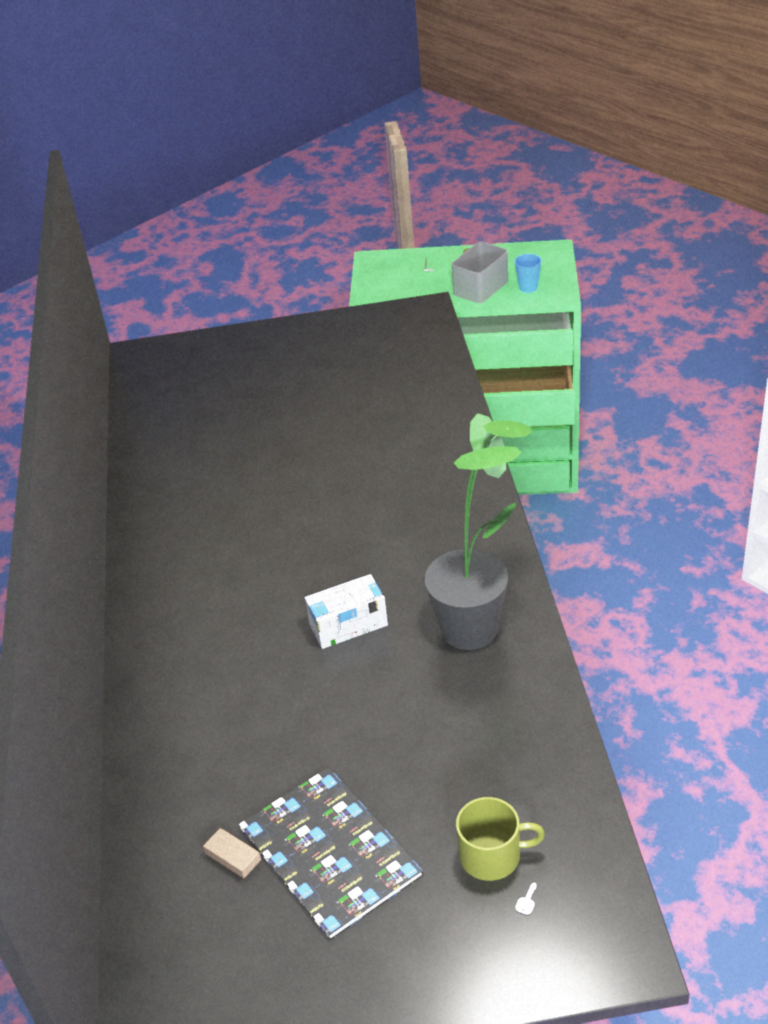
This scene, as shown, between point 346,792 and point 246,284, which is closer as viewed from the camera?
point 346,792

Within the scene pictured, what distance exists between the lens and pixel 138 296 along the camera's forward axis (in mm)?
4548

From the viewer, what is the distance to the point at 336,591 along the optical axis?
91.81 inches

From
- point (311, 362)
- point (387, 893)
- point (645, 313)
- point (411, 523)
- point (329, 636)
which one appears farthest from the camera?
point (645, 313)

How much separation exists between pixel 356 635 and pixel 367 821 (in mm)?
396

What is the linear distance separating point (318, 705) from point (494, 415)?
1.208 meters

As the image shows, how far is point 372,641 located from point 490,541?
32.2 cm

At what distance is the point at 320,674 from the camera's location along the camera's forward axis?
2.286m

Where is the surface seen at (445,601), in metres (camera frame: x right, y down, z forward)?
(0.102, 0.148, 2.214)

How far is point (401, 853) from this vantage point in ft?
6.538

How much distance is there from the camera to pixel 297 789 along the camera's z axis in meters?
2.096

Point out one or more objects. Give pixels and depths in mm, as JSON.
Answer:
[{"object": "box", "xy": [346, 611], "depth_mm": 2297}]

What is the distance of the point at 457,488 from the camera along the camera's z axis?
2.618 meters

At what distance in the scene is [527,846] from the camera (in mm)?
1972

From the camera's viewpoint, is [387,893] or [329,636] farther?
[329,636]

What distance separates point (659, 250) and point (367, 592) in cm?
257.3

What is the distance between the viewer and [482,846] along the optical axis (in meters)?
1.998

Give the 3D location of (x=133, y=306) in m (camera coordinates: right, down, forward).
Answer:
(-0.842, -0.691, 4.503)
